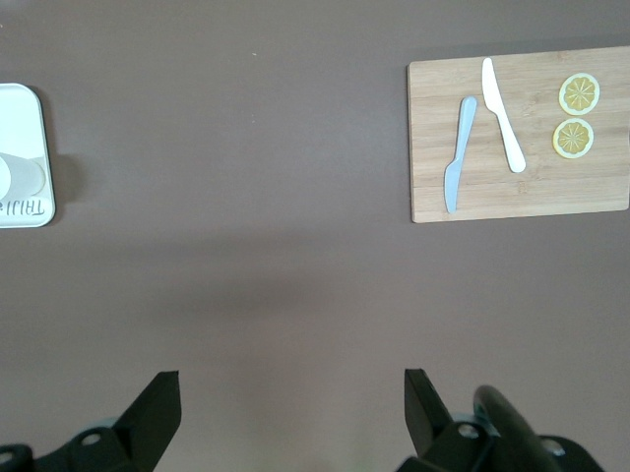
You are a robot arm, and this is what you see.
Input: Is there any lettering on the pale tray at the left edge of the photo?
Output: Yes, along its edge
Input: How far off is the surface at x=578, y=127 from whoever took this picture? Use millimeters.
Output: about 572 mm
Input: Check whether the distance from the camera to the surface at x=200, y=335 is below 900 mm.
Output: yes
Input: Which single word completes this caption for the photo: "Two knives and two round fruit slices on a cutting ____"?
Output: board
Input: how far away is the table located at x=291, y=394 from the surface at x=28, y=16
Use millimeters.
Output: about 721 mm
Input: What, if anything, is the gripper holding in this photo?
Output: Nothing; it's empty
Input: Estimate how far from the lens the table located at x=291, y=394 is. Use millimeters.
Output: about 650 mm
